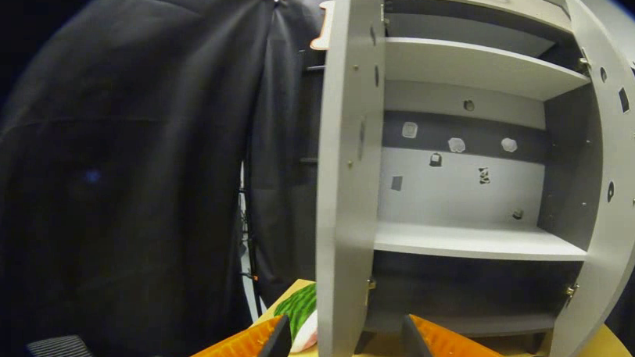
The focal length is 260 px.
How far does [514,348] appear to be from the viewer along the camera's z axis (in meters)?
0.301

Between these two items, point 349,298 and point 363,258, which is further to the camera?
point 363,258

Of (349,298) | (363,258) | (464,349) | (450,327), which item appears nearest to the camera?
(464,349)

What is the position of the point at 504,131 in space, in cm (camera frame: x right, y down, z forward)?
(51.2, -17.4, 54.7)

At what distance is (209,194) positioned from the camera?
0.700 m

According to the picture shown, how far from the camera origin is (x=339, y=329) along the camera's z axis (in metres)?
0.197

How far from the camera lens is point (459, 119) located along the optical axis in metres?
0.591

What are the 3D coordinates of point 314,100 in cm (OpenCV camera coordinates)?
(-1.5, -30.7, 82.4)

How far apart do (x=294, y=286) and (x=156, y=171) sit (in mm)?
649

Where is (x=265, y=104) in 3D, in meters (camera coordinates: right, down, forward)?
(-0.187, -0.301, 0.840)

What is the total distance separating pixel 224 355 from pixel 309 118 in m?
0.818

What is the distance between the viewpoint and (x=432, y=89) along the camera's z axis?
61.1 centimetres

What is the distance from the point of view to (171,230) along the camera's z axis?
22.68 inches

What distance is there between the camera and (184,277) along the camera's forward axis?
0.598m

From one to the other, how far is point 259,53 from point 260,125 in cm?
32.6

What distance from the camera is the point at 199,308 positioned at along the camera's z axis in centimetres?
62.1

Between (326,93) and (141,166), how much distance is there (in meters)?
0.545

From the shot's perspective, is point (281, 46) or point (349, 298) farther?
point (281, 46)

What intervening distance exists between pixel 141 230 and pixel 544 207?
1056 mm

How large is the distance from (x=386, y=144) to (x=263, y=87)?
0.507 metres

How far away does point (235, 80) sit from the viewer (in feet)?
2.452

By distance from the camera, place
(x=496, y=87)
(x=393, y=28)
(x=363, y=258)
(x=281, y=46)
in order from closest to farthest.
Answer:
1. (x=363, y=258)
2. (x=496, y=87)
3. (x=393, y=28)
4. (x=281, y=46)
